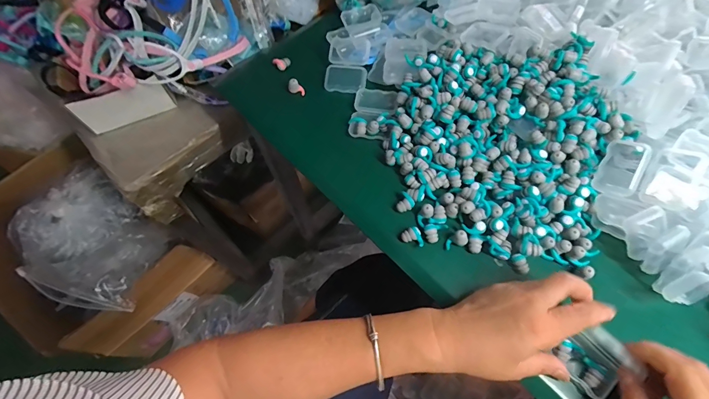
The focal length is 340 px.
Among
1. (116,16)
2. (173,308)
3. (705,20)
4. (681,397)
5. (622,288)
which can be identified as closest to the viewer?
(681,397)

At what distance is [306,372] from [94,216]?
86.3 cm

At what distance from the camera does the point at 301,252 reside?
1.055 metres

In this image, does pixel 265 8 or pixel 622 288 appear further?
pixel 265 8

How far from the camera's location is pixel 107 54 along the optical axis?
0.472m

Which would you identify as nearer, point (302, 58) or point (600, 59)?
point (600, 59)

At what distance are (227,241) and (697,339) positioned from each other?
0.989 meters

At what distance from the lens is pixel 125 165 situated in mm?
566

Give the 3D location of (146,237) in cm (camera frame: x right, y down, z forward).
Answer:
(-50.0, 9.1, 81.6)

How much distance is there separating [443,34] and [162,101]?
435mm

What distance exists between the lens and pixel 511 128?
386mm

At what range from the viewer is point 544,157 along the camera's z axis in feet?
1.187

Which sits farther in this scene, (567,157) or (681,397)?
(567,157)

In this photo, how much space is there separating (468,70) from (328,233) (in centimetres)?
73.7

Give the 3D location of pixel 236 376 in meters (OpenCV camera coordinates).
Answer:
(-0.093, 0.139, 0.267)

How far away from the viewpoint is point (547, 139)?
0.355m

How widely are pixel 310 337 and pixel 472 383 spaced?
0.470 metres

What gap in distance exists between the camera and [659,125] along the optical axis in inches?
12.85

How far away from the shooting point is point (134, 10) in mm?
467

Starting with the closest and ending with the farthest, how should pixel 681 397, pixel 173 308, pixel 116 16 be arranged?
pixel 681 397, pixel 116 16, pixel 173 308

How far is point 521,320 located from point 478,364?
1.92 inches

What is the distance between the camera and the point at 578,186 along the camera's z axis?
346 mm

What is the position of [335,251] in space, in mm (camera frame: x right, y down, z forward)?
(-55, 145, 952)
